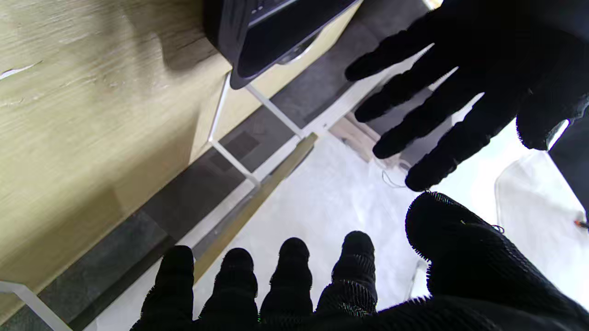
[INFO] point x=515, y=217 depth value: 755 mm
[INFO] point x=59, y=191 camera depth: 250 mm
[INFO] Euclidean point x=233, y=196–point x=485, y=168: 832 mm
[INFO] spatial distance point x=515, y=217 to point x=366, y=222: 528 mm
[INFO] dist point x=529, y=228 to point x=496, y=142: 284 mm
[INFO] foreground pick, point x=366, y=222 vs point x=529, y=228: Point x=366, y=222
